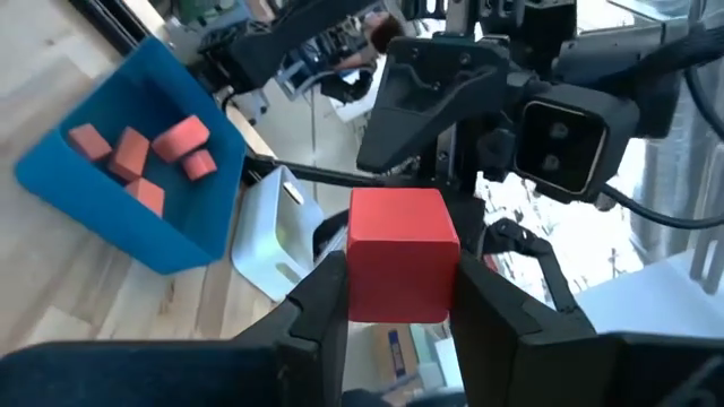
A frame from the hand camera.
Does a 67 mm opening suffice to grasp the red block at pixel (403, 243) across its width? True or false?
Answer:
true
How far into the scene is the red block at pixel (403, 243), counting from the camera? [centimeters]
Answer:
9.2 cm
